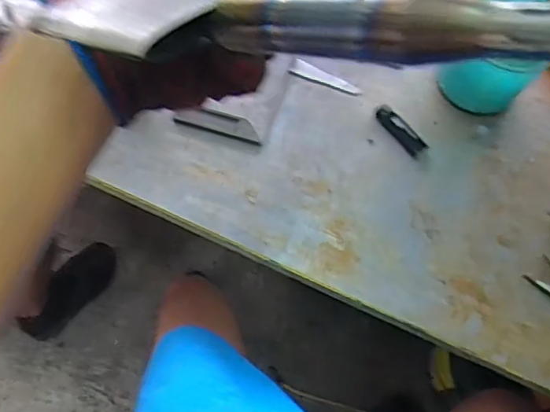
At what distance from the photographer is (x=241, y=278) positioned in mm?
1378

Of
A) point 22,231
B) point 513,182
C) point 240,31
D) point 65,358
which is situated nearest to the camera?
point 240,31

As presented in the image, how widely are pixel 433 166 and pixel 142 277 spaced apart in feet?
3.033

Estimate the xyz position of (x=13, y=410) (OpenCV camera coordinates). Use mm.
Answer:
(-566, 443, 1198)

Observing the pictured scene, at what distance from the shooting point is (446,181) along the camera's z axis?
660 mm

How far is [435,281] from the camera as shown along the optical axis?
61.6 cm

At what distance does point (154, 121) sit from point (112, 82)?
400 mm

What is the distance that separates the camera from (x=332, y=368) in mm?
1335

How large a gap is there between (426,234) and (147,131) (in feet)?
1.122

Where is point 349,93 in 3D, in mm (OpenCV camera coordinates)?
(94, -141, 705)

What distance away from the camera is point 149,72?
0.271 meters

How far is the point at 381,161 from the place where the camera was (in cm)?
66.6

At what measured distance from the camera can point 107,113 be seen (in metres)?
0.274

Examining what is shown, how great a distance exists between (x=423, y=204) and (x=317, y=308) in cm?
73.6

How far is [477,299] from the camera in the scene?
0.612 m

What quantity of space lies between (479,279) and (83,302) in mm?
957

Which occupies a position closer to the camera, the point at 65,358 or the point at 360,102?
the point at 360,102

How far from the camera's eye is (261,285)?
4.414 ft

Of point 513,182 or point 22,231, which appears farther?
point 513,182

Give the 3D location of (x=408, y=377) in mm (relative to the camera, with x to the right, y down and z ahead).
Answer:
(311, 398, 1310)

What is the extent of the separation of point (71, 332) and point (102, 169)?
2.588 feet

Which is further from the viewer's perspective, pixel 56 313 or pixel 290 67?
pixel 56 313

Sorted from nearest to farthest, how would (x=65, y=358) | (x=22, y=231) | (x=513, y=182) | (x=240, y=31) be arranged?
(x=240, y=31), (x=22, y=231), (x=513, y=182), (x=65, y=358)
